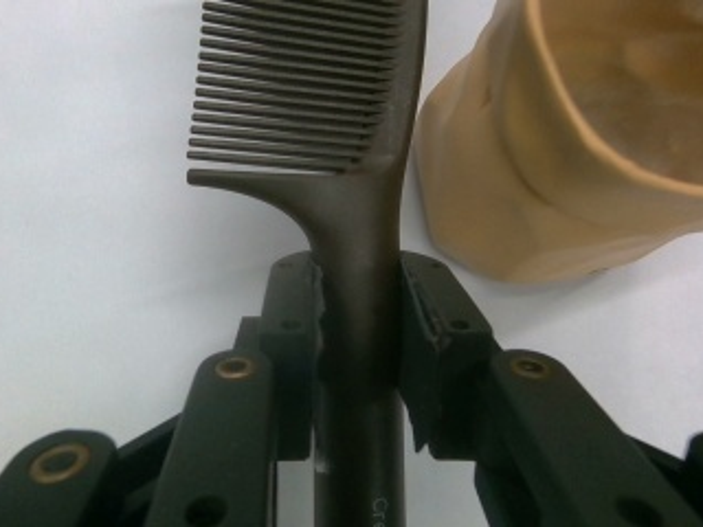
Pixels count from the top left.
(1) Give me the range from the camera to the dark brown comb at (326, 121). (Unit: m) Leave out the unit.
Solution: 0.083
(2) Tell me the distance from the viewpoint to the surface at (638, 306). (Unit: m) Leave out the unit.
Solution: 0.173
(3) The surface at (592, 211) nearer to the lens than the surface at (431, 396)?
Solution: No.
